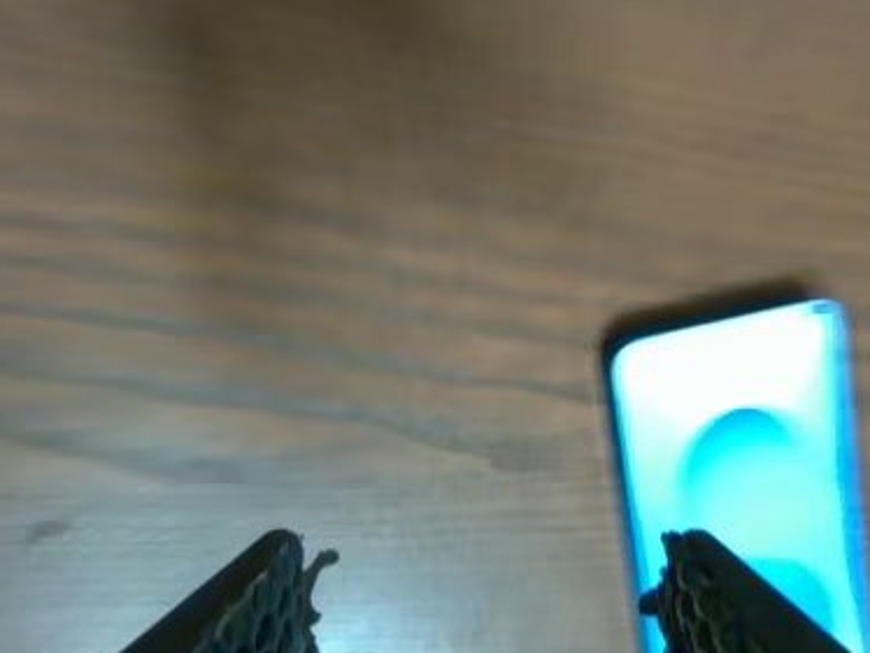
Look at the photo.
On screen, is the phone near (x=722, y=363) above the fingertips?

Yes.

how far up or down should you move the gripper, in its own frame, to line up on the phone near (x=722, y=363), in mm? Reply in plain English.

It's 38 mm down in the gripper's frame.

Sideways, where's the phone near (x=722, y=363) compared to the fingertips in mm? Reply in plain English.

My estimate is 70 mm to the right.

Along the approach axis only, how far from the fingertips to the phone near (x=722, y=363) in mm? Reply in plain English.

That'd be 117 mm.

